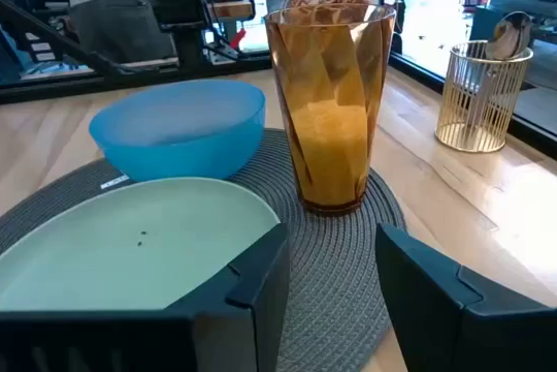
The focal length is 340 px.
the small blue bowl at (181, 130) horizontal offset from tool tip (centimetres; positive means left) = 18
end effector approach offset of the small blue bowl (centimetres) = 33
L/R of the plate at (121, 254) w.r.t. gripper = left
depth reading for the plate (centimetres) = 26
fingers to the amber tumbler forward along the approach axis (centimetres) = 13
